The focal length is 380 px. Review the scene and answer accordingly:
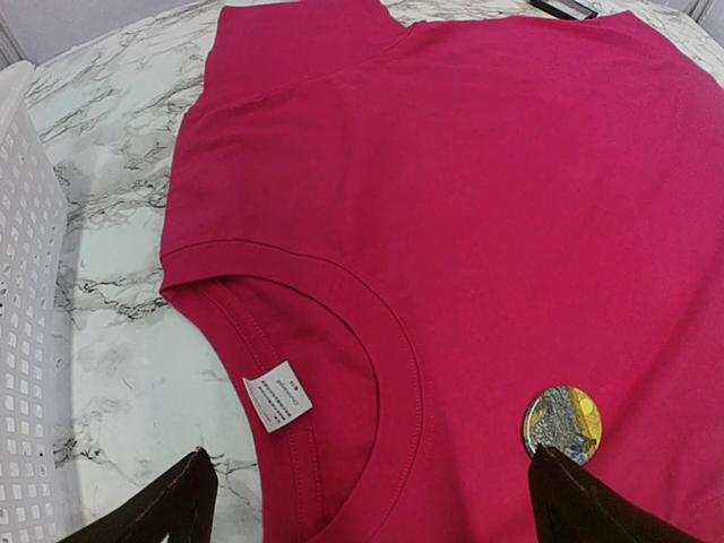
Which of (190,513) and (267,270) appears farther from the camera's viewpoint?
(267,270)

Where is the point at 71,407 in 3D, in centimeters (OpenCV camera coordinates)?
(-17.1, 7.4, 16.5)

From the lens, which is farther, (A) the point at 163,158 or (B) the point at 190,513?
(A) the point at 163,158

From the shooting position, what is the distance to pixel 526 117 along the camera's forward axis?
0.25 metres

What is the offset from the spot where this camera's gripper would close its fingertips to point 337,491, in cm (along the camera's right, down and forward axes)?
(-1.5, 4.3, 6.1)

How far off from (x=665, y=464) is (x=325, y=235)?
0.23 metres

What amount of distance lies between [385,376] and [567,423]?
0.311ft

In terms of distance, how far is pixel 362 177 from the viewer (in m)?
0.22

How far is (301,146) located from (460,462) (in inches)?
7.98

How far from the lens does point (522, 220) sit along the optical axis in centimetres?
21.2

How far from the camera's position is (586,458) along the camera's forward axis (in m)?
0.15

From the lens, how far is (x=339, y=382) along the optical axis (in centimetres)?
17.4

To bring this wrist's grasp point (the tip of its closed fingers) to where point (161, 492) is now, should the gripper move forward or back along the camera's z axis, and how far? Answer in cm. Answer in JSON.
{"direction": "back", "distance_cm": 2.5}

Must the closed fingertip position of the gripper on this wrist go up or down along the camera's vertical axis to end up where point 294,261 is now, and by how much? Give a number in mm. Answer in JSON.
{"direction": "up", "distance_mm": 62}

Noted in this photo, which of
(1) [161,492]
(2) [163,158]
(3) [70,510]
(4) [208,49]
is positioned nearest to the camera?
(1) [161,492]

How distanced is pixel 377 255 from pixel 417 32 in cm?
23.6

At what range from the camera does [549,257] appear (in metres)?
0.20

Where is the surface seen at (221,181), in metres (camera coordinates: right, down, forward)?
(-0.090, -0.059, 0.217)

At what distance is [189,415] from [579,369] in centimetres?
20.1

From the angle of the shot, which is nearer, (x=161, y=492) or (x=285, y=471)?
(x=161, y=492)

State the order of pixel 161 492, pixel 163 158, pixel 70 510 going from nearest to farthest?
pixel 161 492 → pixel 70 510 → pixel 163 158

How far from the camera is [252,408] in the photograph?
6.64 inches

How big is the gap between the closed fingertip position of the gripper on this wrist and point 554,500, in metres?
0.05

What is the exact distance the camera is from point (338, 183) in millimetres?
219

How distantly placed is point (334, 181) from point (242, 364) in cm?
11.6

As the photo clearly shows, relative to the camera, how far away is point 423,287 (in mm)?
194

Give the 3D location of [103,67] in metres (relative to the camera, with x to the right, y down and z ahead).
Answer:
(-0.285, -0.227, 0.298)
